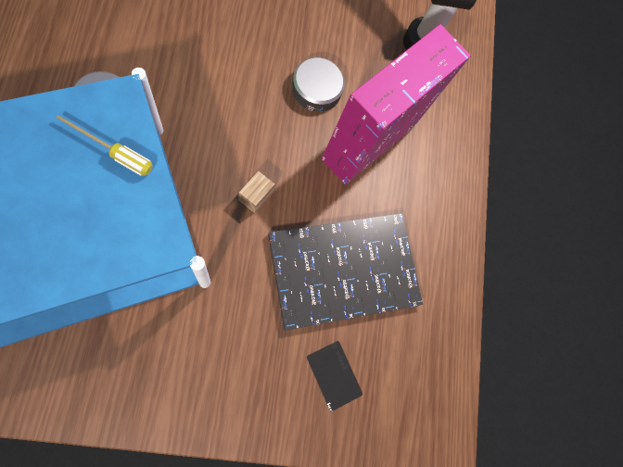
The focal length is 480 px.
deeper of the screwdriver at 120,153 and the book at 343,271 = book
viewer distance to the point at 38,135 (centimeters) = 56.2
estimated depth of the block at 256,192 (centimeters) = 71.1
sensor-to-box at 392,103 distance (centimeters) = 59.0
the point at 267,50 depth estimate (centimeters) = 81.4
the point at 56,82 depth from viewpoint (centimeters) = 74.4
